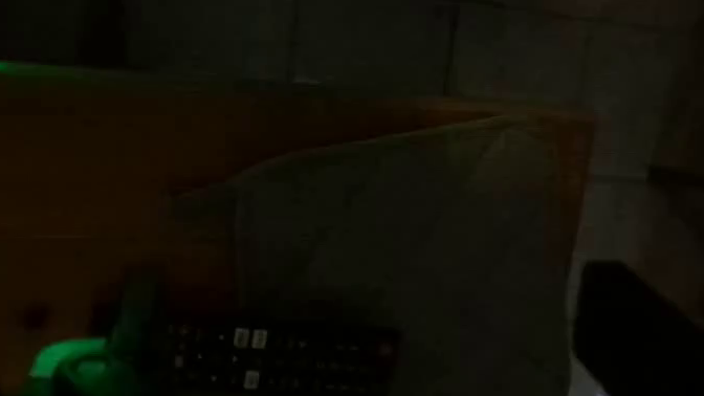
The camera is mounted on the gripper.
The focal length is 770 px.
Operator: Range to the point at 554,302 in cm?
Robot: 51.1 cm
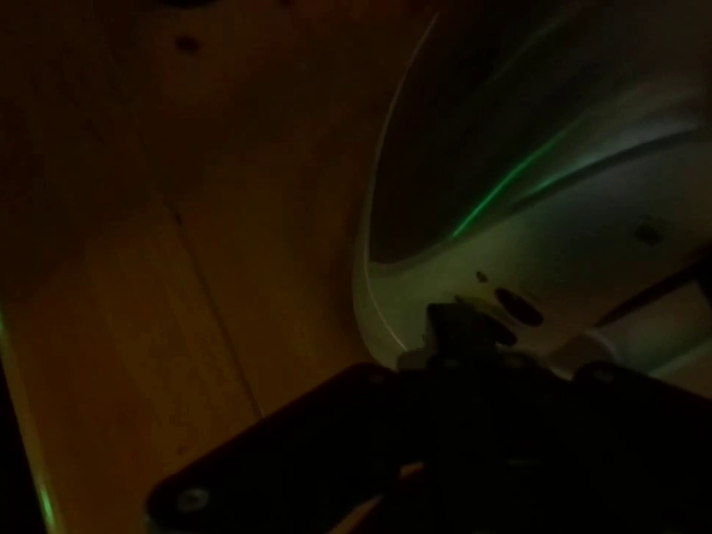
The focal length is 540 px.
Operator: Range to the point at 306,31 in cm?
Robot: 34.4 cm
